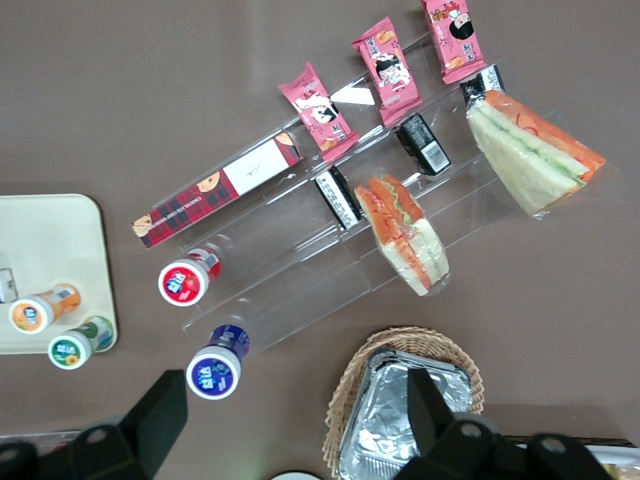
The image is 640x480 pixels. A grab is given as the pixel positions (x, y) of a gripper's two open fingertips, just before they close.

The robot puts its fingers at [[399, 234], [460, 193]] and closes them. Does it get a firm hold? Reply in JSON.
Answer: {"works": false, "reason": "finger_hits_object"}

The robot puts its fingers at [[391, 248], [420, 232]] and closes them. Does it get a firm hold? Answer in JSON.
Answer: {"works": false, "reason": "too_narrow"}

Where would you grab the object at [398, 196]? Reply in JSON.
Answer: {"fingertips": [[381, 269], [445, 229]]}

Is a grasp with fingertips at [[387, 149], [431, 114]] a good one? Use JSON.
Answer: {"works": true}

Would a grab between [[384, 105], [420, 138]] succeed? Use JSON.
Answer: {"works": false, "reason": "finger_hits_object"}

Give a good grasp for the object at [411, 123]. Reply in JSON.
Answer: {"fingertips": [[401, 114], [438, 177]]}

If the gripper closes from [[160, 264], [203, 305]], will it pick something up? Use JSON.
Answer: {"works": true}

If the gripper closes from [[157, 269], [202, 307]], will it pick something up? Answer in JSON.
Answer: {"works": true}

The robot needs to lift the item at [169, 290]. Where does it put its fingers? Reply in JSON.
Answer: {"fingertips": [[169, 254], [209, 300]]}

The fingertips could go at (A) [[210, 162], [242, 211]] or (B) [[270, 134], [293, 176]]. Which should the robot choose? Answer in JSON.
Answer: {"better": "A", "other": "off_balance"}

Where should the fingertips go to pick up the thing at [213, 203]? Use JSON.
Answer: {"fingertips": [[209, 170], [233, 210]]}

